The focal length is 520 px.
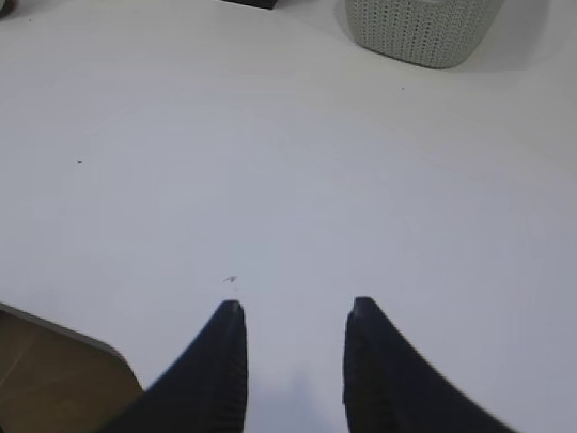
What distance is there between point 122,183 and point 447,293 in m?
0.268

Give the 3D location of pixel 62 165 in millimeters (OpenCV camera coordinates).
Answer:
(-189, -43, 445)

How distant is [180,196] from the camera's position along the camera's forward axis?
1.393 feet

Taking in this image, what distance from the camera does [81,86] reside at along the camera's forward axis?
50.7 centimetres

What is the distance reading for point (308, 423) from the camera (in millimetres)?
319

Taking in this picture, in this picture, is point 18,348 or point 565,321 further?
point 18,348

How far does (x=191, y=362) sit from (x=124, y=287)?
11.94 inches

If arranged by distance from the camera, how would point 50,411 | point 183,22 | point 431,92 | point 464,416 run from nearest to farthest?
1. point 464,416
2. point 431,92
3. point 183,22
4. point 50,411

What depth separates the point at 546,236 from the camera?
1.304 feet

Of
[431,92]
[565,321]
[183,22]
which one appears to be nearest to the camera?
[565,321]

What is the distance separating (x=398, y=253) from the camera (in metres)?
0.389

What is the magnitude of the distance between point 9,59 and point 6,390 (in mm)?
836

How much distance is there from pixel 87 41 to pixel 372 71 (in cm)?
29.9

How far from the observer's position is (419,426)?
7.1 cm

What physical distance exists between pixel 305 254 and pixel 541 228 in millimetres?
183

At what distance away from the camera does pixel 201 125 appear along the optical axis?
47.5cm

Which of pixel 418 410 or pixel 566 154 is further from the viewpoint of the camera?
pixel 566 154

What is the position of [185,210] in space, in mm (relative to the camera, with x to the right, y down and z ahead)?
(-81, -5, 416)

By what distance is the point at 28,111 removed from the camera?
48.6 centimetres

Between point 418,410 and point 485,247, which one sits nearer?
point 418,410

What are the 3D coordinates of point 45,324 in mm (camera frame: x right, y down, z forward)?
(-168, 75, 371)

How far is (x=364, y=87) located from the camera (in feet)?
1.660

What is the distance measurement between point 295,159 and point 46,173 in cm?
20.7
